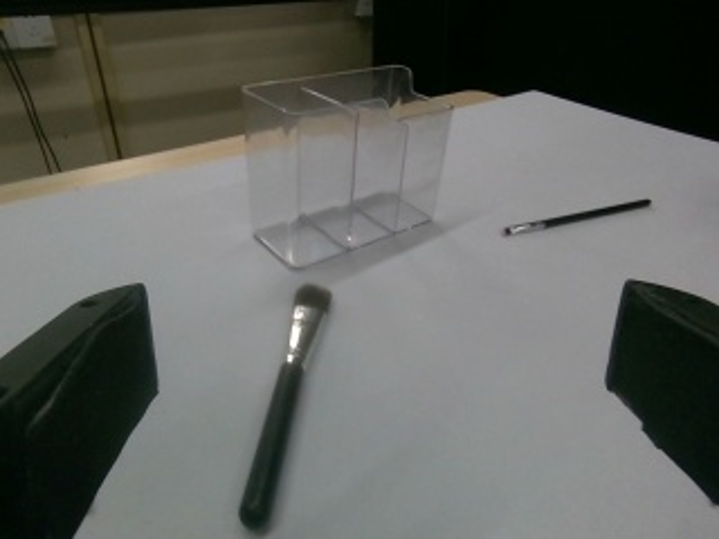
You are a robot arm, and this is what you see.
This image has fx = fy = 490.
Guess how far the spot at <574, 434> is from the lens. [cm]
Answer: The depth is 22.0 cm.
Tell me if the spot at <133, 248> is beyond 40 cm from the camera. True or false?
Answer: false
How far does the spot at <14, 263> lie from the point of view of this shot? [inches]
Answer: Looks like 11.6 in.
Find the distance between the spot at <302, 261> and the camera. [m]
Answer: Close to 0.304 m.
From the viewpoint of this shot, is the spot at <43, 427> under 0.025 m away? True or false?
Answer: false
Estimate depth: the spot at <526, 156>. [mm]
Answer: About 490 mm from the camera.
